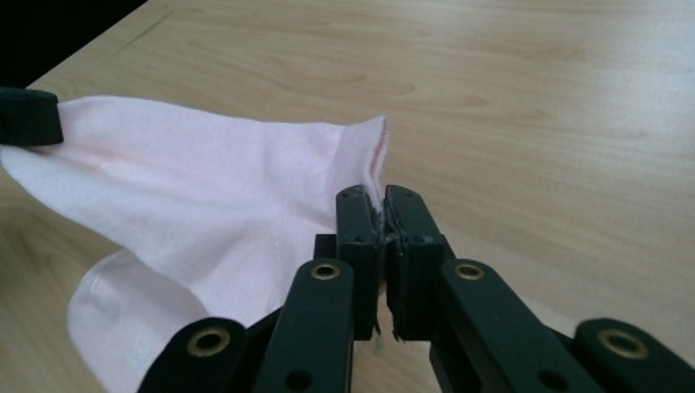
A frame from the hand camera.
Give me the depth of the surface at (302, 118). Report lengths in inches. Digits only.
10.2
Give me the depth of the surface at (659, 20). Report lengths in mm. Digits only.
234
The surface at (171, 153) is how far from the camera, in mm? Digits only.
150
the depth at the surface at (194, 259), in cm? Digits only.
13.6
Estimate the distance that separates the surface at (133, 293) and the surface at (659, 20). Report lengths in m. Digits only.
0.369
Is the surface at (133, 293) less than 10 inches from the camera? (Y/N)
Y
